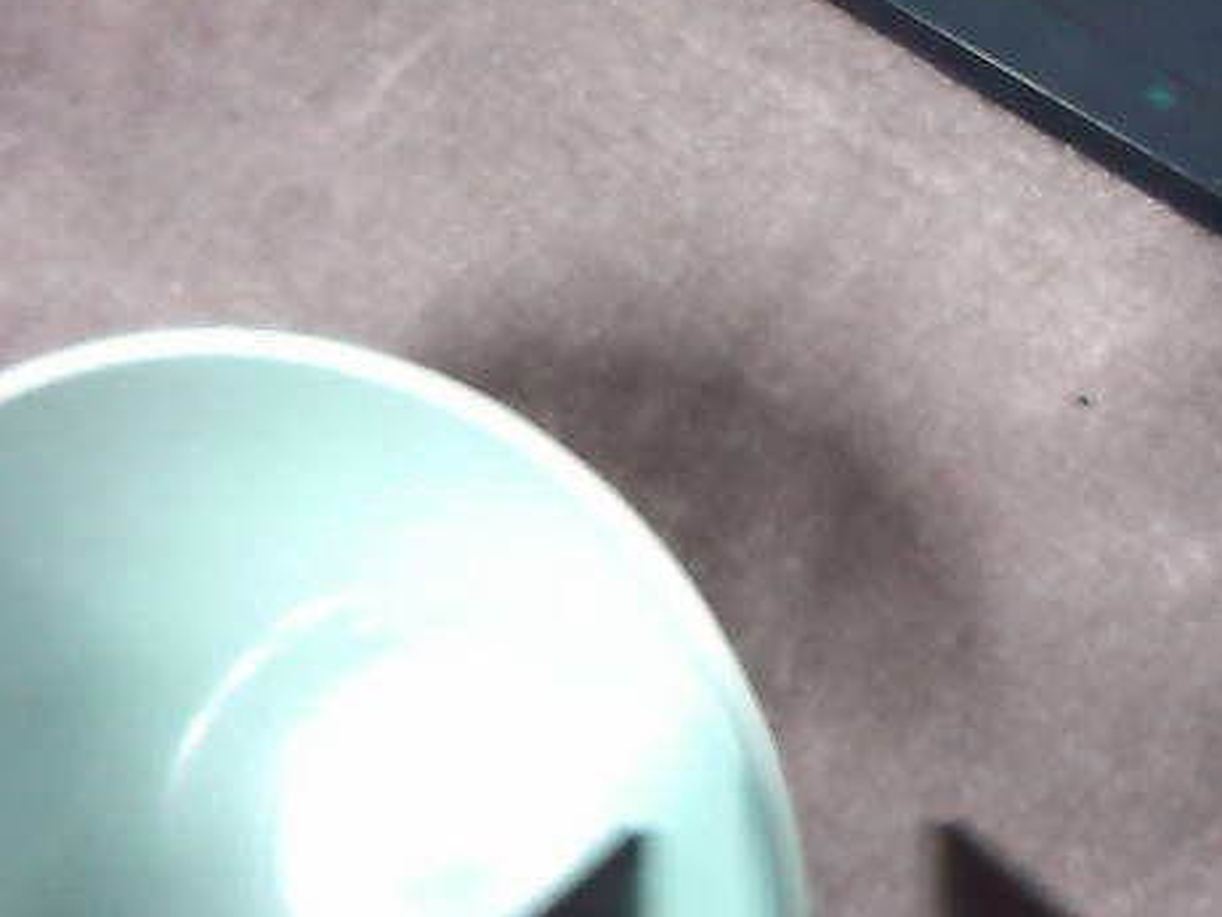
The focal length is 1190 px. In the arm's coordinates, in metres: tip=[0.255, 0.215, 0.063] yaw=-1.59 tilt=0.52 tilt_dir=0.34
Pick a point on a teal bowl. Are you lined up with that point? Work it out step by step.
Teal bowl: pixel (306, 665)
Where the gripper would land: (795, 863)
Gap right in the picture ~ -0.068 m
Gap up in the picture ~ 0.021 m
Picture right, in the arm's axes = (cos(yaw), sin(yaw)) = (cos(-1.59), sin(-1.59)) = (-0.019, -1.000)
Picture up, in the arm's axes = (-sin(yaw), cos(yaw)) = (1.000, -0.019)
Move = gap right * picture right + gap up * picture up = -0.068 * (-0.019, -1.000) + 0.021 * (1.000, -0.019) = (0.022, 0.068) m
New position = tip + move = (0.255, 0.215) + (0.022, 0.068) = (0.277, 0.283) m
Length of the move = sqrt(0.022**2 + 0.068**2) = 0.071 m
Lined up (within 0.02 m)? 0.071 >= 0.02, so no
